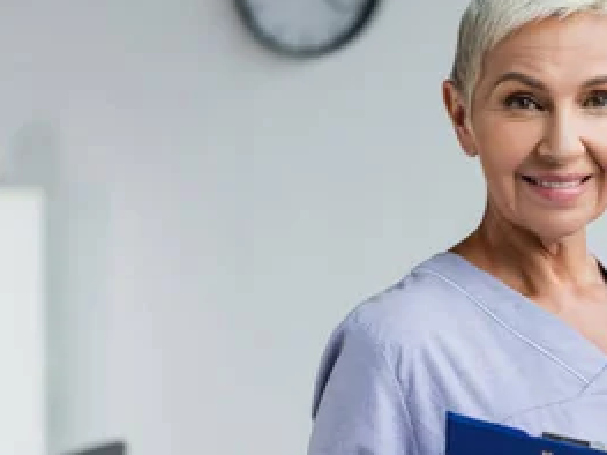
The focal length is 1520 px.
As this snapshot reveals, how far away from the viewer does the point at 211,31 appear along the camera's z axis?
11.3ft

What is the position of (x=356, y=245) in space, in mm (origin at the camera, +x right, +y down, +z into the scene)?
(114, 40, 3281)

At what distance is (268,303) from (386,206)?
0.38 meters

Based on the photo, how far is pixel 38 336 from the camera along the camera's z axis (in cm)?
361

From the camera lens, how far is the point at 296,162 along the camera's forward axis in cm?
335

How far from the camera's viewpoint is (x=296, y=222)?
336 cm

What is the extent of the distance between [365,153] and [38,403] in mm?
1015

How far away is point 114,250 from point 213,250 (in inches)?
10.5

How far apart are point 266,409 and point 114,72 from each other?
0.85 metres

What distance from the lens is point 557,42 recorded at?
1075 mm

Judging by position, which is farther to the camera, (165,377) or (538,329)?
(165,377)

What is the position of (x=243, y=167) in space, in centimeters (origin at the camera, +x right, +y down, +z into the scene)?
(-13, -13, 342)

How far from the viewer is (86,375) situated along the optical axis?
3.68 meters

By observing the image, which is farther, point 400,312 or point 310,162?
point 310,162

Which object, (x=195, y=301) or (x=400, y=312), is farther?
(x=195, y=301)

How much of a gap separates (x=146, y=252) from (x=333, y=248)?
50 centimetres

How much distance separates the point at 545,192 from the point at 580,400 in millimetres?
155

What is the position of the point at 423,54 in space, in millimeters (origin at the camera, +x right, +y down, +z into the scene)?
(248, -359, 3146)

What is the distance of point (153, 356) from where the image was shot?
359 centimetres

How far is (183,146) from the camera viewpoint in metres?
3.49

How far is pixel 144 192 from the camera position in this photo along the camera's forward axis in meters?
3.55
